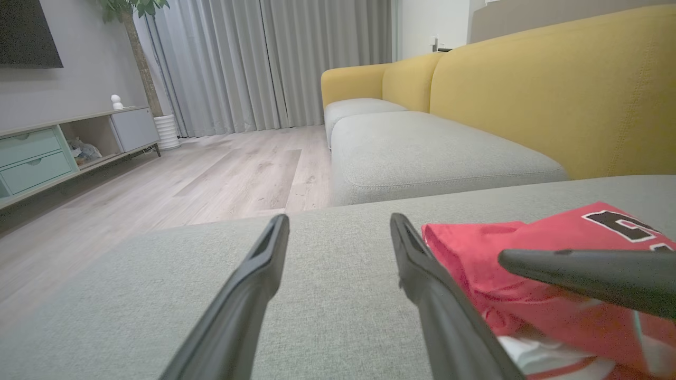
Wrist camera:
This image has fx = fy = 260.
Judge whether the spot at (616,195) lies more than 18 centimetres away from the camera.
yes

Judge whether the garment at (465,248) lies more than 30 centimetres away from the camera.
no

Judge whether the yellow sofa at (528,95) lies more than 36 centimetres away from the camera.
yes

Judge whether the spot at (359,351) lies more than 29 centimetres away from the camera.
no

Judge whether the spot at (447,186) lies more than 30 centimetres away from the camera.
yes

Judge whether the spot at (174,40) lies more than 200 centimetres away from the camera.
yes

